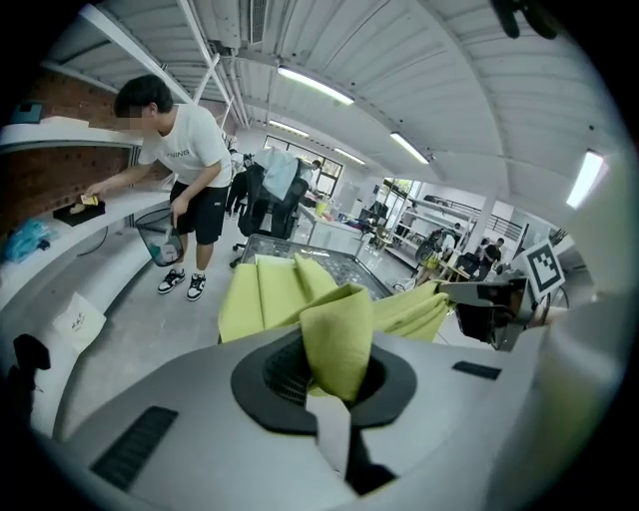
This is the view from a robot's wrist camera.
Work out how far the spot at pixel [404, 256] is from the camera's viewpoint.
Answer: 13.2 feet.
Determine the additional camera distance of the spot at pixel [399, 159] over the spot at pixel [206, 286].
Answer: 8.4 feet.
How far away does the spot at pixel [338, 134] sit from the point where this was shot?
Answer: 11.9 feet.
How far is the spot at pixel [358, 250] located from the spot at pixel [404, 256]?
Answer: 11.3 feet.
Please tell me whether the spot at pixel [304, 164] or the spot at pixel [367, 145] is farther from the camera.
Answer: The spot at pixel [367, 145].
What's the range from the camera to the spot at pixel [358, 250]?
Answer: 4.4 feet.
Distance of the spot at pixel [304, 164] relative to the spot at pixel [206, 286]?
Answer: 4.3 feet.
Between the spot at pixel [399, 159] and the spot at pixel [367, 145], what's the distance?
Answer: 3.3 feet.
